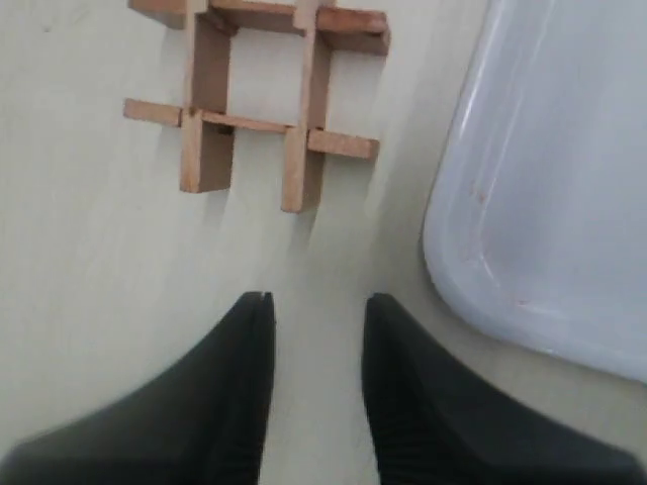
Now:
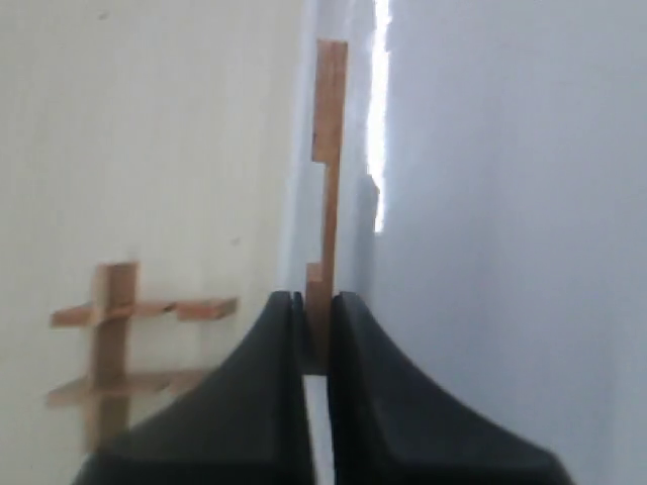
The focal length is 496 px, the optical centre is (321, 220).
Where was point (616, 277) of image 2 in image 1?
out of view
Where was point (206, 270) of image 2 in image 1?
out of view
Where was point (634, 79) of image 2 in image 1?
out of view
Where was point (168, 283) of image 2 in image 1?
out of view
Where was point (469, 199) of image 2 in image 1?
out of view
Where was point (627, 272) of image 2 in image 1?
out of view
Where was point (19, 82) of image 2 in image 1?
out of view
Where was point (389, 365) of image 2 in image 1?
on the gripper
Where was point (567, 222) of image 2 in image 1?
out of view
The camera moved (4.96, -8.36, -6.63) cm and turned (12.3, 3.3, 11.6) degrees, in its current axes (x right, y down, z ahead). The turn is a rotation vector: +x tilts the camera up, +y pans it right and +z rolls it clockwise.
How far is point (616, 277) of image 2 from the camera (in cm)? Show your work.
Match in image 1: out of view, so can't triangulate
Depth ~ 20.6 cm
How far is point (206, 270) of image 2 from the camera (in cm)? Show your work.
Match in image 1: out of view, so can't triangulate
Depth ~ 23.2 cm
